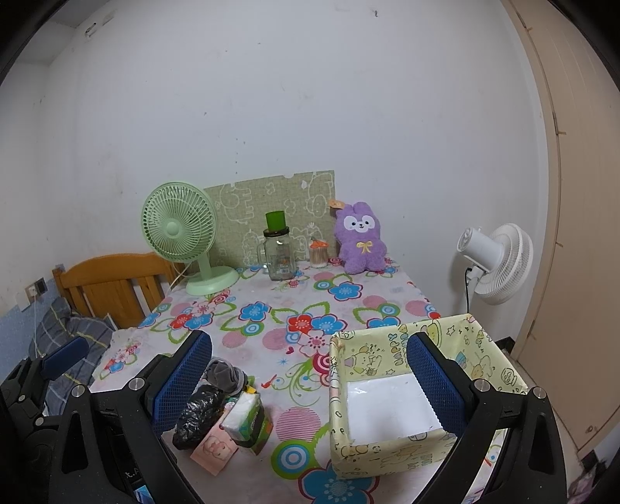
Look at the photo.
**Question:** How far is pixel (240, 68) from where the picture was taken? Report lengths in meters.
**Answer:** Approximately 0.556 metres.

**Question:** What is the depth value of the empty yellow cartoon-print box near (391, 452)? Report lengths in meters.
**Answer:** Approximately 0.138 metres.

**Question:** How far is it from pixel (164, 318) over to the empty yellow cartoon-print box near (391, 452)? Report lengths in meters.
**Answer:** Approximately 0.592 metres.

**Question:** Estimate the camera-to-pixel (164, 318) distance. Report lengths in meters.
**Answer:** Approximately 0.533 metres.

